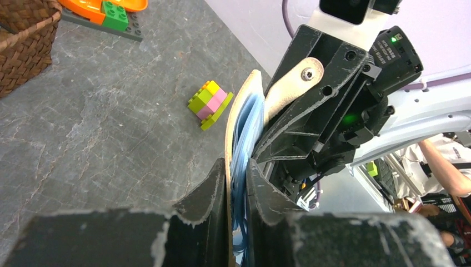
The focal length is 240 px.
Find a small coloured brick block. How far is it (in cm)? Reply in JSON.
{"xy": [201, 97], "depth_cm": 39.0}
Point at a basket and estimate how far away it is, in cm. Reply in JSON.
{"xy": [30, 16], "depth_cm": 24.5}
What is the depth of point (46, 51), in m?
0.25
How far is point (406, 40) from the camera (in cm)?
23.5
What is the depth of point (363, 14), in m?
0.19
